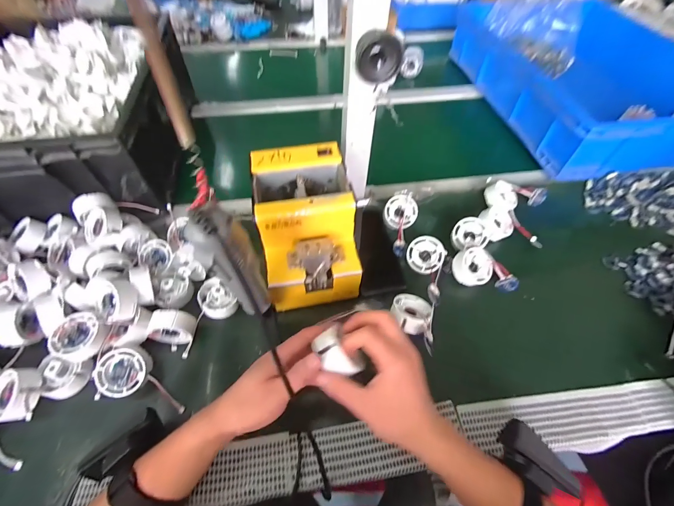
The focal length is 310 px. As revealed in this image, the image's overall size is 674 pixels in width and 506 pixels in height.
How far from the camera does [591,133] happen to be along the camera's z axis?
1.722ft

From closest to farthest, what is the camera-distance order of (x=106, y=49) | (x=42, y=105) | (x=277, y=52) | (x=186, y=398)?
1. (x=186, y=398)
2. (x=42, y=105)
3. (x=106, y=49)
4. (x=277, y=52)

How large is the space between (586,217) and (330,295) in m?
0.49

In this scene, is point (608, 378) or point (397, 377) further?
point (608, 378)

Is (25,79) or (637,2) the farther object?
(637,2)

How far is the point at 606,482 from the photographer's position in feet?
1.80

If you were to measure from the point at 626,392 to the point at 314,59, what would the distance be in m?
1.08

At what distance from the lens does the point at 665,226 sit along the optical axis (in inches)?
21.61

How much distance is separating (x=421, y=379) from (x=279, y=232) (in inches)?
9.09

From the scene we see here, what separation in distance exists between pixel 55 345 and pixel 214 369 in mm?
188

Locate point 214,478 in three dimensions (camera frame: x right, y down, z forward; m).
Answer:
(-0.132, 0.242, 0.334)

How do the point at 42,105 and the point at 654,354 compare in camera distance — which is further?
the point at 42,105

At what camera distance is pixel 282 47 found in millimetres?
955

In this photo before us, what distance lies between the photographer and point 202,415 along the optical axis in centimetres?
30.7

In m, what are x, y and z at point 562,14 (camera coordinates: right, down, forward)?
(0.562, -0.593, 0.774)

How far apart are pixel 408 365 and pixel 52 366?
42.5 centimetres

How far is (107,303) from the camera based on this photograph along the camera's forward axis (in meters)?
0.40

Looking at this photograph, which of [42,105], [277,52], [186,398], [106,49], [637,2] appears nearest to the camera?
[186,398]

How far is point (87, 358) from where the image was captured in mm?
384

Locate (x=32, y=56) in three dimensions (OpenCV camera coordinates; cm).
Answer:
(-55.5, -35.8, 56.6)

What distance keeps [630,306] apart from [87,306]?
0.78m

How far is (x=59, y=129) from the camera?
1.567 feet

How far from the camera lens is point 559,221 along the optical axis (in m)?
0.55
